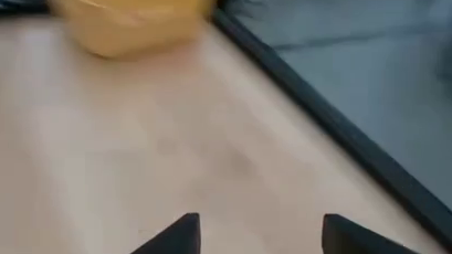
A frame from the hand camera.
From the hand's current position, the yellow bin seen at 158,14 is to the left.
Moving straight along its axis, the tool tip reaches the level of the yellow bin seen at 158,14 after 16.1 in.
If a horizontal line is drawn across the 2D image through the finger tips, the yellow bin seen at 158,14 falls above it.
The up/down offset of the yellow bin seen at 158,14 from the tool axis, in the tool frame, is 3.0 in up.
